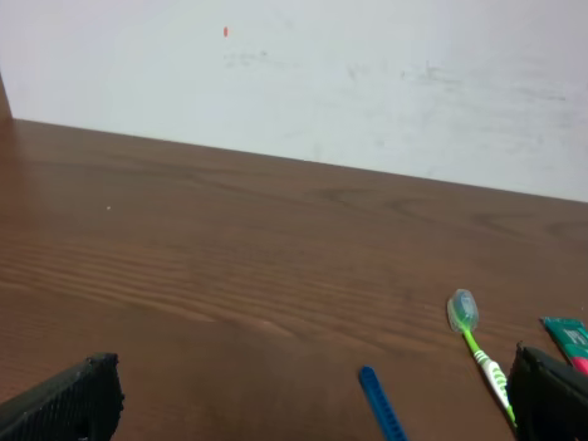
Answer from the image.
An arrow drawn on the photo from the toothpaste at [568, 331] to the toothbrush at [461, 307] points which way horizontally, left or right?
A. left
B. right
A. left
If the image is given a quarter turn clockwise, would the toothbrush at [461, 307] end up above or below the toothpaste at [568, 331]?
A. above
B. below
A. above
